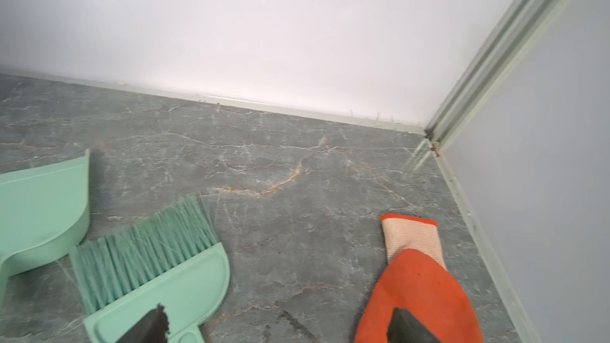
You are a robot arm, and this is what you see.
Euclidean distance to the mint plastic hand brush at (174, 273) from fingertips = 18 cm
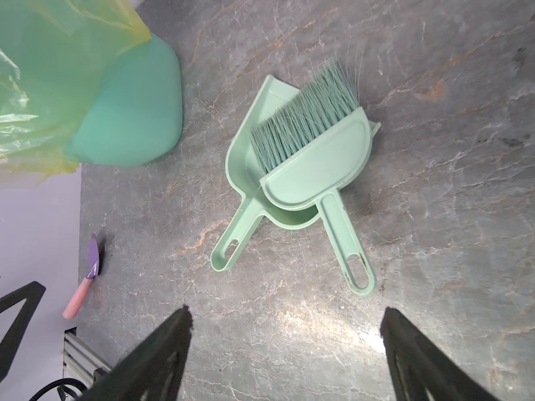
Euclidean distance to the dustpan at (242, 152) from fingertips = 22 cm
